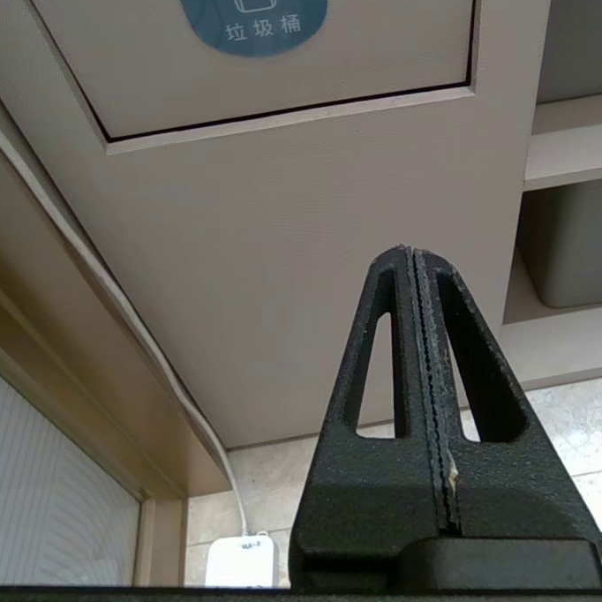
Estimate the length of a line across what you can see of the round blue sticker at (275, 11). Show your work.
Actual span ~ 10.1 cm
Edges: (184, 11), (326, 11)
Span in the image = 326 - 184 = 142 px
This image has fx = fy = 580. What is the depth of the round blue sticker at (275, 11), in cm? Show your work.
Distance = focal length * actual span / span in the image = 580 * 10.1 / 142 = 41.3 cm
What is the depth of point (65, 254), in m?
0.50
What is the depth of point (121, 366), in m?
0.64
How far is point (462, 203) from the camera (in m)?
0.57
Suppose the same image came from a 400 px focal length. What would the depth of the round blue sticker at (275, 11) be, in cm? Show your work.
Distance = focal length * actual span / span in the image = 400 * 10.1 / 142 = 28.5 cm
